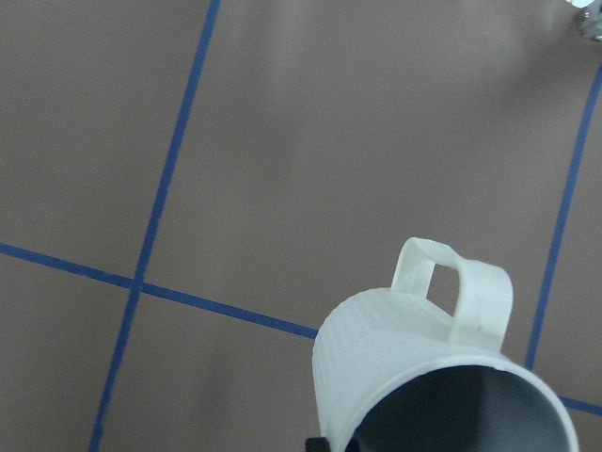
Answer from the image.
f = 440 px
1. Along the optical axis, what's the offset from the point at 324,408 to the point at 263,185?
25.9 cm
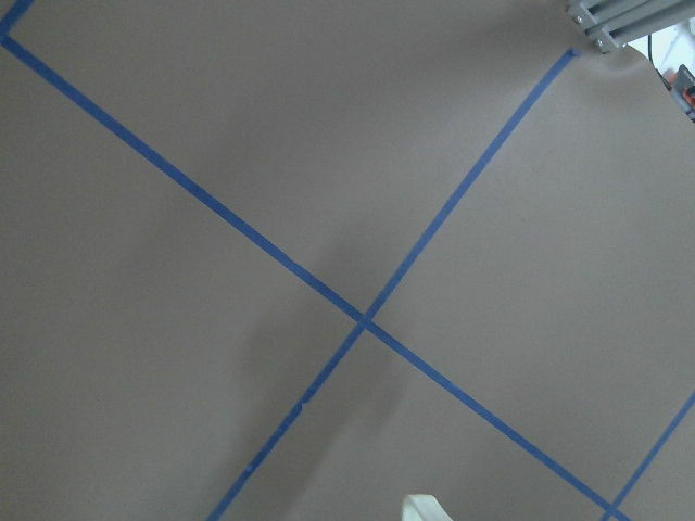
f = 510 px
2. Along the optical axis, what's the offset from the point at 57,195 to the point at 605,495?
16.6 cm
